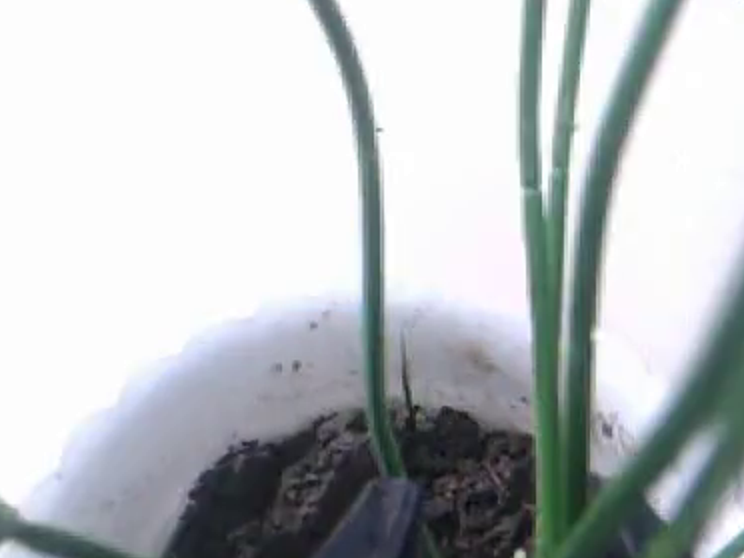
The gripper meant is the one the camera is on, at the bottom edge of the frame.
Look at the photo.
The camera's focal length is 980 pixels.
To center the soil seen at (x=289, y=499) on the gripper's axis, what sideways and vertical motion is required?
left by 0.042 meters / down by 0.035 meters
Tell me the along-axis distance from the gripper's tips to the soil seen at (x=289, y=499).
0.066 meters
